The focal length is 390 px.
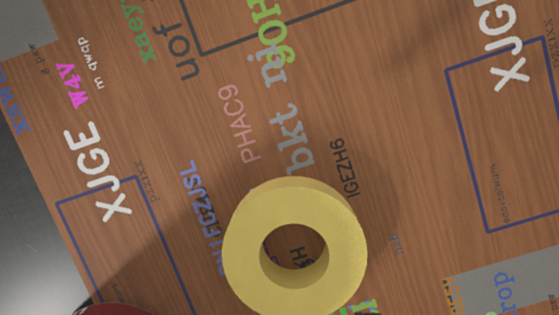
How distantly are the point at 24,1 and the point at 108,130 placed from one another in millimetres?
68

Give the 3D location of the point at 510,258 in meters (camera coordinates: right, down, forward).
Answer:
(0.115, 0.050, 0.192)

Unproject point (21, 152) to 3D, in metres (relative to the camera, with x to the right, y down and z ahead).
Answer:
(-0.127, -0.002, 0.189)

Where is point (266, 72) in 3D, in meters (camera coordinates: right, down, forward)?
(-0.006, -0.039, 0.178)

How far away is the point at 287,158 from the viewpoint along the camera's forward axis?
7.30 inches

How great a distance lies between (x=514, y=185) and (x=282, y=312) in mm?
126

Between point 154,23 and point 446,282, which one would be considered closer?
point 154,23

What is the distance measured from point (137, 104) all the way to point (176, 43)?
0.113 ft

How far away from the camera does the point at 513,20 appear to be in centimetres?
17.1

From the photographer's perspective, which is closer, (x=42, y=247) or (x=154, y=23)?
(x=154, y=23)

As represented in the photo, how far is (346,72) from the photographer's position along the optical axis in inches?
6.96

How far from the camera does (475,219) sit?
0.619 ft

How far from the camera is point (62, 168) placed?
19.0 cm

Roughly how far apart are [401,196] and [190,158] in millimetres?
104

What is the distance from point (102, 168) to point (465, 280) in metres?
0.189

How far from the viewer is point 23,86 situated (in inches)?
7.17

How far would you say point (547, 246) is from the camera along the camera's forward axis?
19.0cm

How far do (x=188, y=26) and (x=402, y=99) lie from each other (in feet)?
0.339

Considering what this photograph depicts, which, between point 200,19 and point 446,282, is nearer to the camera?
point 200,19

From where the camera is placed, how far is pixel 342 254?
17.4 centimetres

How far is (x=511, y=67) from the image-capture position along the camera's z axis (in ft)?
0.572
